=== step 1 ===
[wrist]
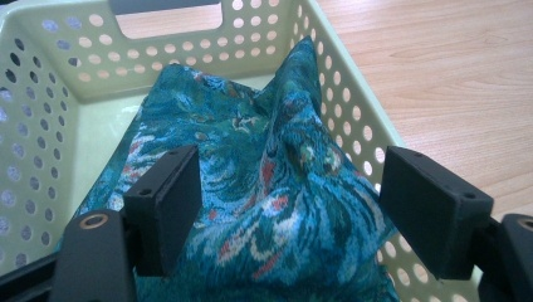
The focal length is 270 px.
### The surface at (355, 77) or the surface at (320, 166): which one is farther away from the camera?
The surface at (355, 77).

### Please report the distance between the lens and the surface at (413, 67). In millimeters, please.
Roughly 292 millimetres.

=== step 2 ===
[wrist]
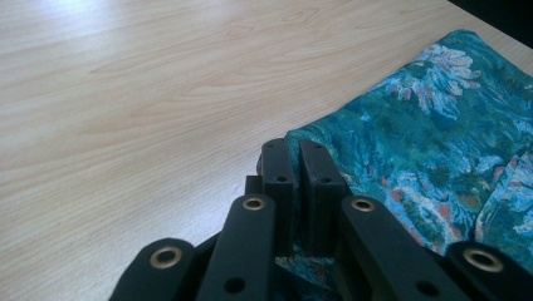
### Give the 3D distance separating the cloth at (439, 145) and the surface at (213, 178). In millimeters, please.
Roughly 170 millimetres.

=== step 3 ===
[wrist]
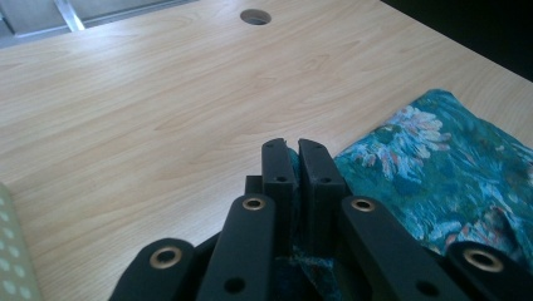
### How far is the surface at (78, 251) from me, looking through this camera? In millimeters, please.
Roughly 200 millimetres.

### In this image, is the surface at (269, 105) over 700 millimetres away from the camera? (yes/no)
No.

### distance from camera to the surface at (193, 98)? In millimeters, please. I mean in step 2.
Roughly 213 millimetres.

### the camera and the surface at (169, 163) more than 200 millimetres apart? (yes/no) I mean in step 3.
Yes.

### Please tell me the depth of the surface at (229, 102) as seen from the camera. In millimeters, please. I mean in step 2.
Roughly 217 millimetres.

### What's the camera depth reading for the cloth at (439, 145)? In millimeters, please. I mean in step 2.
Roughly 205 millimetres.

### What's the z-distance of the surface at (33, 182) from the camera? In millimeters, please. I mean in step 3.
Roughly 228 millimetres.

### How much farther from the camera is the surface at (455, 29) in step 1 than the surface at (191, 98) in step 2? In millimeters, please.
118 millimetres.

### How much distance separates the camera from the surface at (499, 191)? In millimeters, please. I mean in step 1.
Roughly 220 millimetres.

